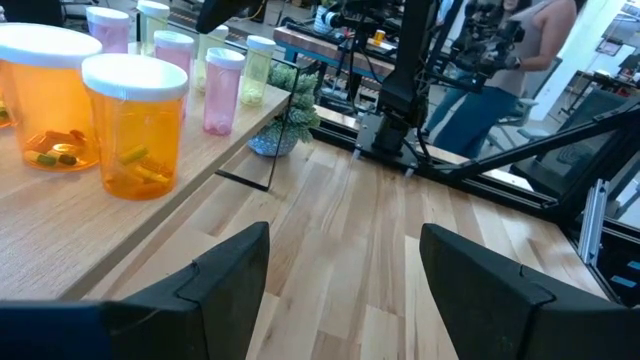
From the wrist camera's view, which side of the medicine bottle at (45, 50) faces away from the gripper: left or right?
Left
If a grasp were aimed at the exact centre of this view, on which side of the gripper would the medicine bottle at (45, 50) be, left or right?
Left
